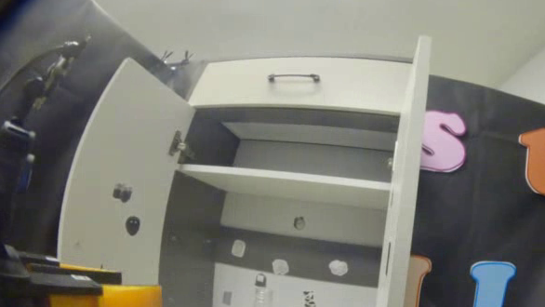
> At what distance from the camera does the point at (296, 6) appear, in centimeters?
201.8
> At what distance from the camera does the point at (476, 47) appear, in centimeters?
194.7
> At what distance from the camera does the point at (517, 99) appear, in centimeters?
82.8
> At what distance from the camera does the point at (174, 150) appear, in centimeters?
62.4
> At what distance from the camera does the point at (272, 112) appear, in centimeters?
66.2
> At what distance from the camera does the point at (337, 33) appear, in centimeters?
223.9
